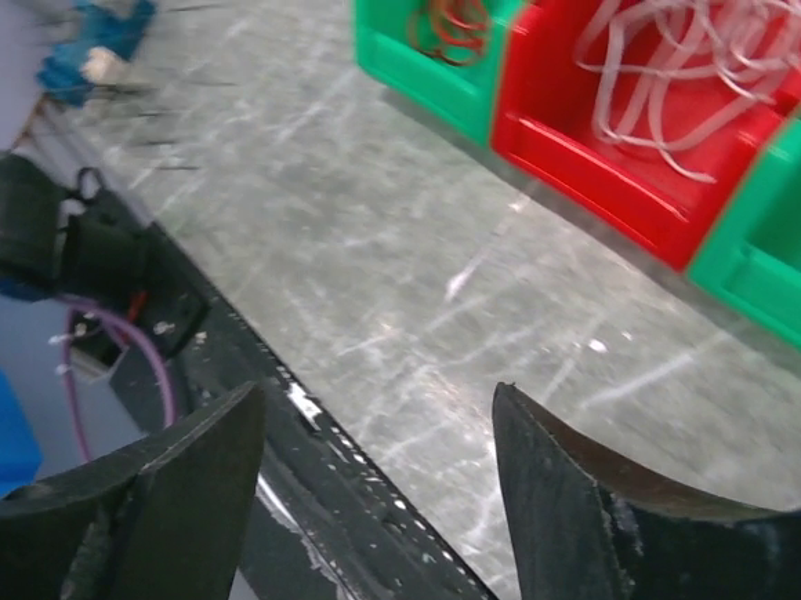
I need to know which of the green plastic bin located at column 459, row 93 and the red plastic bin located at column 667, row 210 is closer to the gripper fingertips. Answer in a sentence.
Given the green plastic bin located at column 459, row 93 and the red plastic bin located at column 667, row 210, the closer one to the gripper is the red plastic bin.
